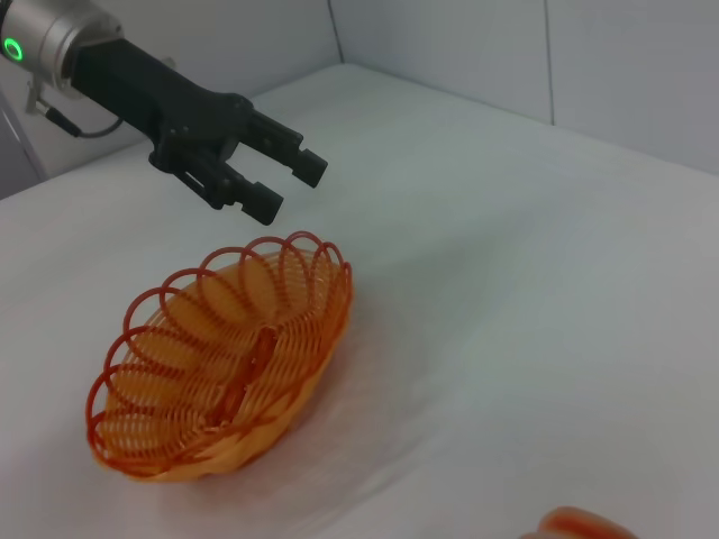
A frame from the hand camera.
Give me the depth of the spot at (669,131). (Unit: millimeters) About 490 millimeters.
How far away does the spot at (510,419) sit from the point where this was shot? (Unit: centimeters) It's about 33.2 centimeters away.
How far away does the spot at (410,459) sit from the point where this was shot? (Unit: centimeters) I'd estimate 32.5 centimeters.
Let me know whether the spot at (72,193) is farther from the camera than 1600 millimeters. no
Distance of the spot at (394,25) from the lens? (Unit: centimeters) Roughly 73.6 centimeters from the viewpoint.
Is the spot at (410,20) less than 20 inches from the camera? no
